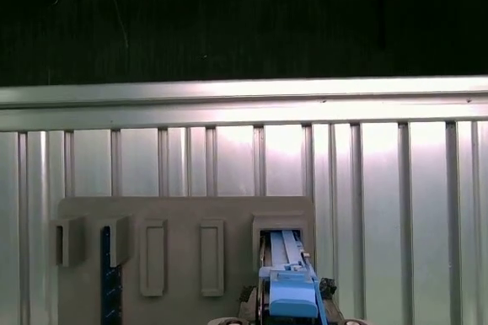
Tell me the width of the grey slotted fixture block seen at <211, 227> in the real world. (in cm)
Answer: 1.8cm.
Please, the length of the grey slotted fixture block seen at <211, 227> in cm?
Answer: 5.8cm.
Estimate the distance from the camera to the grey slotted fixture block seen at <211, 227>. (in cm)
Answer: 25.9cm.
